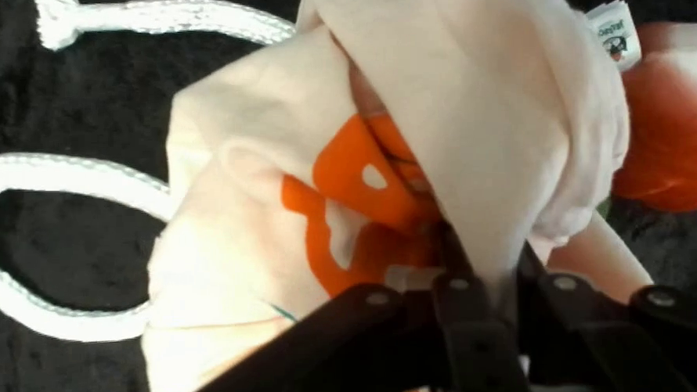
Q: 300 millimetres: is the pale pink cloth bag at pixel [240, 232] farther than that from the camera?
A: No.
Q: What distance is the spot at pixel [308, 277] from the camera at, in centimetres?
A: 15.5 centimetres.
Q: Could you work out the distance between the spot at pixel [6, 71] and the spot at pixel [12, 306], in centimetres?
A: 11.0 centimetres.
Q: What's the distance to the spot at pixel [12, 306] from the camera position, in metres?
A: 0.283 metres.
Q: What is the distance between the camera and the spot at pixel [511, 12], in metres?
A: 0.142 metres.
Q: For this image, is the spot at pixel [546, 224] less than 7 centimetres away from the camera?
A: No.
